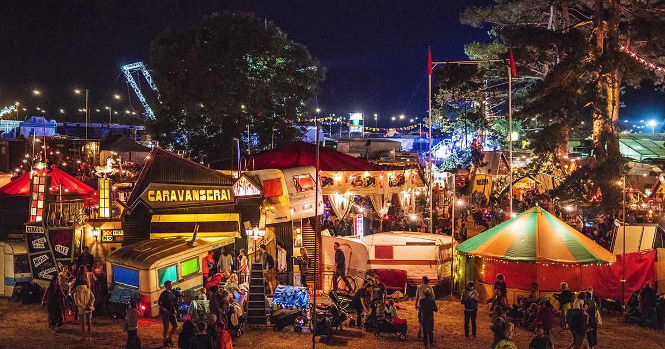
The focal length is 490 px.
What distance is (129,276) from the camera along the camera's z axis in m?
12.7

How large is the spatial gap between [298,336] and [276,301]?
1251 mm

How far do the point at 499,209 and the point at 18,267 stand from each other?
2134cm

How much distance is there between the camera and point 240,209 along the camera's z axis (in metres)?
17.1

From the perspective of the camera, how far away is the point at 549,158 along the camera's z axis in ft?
95.7

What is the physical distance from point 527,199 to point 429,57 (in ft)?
42.2

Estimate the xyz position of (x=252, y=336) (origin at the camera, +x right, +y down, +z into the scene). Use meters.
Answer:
(-1.85, 3.76, 11.39)

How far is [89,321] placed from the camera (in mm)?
10931

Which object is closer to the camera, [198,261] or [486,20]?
[198,261]

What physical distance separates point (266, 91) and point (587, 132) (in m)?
38.2

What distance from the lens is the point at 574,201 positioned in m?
25.1

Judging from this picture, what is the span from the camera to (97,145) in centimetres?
3952

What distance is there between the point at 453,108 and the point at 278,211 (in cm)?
3298

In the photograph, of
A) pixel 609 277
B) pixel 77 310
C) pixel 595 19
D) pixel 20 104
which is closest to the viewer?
pixel 77 310

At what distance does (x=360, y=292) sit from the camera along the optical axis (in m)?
12.4

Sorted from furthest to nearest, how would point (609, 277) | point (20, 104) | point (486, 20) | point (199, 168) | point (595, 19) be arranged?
point (20, 104) → point (486, 20) → point (595, 19) → point (199, 168) → point (609, 277)

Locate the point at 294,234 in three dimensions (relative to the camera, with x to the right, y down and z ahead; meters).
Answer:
(-1.39, 2.22, 18.14)

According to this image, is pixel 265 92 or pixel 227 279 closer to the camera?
pixel 227 279

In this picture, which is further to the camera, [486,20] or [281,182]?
[486,20]

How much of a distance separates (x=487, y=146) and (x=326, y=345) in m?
36.1

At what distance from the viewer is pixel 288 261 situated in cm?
1737

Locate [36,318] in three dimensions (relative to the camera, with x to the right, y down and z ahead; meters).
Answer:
(-7.60, 3.69, 12.66)

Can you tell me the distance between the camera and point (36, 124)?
42.8 meters
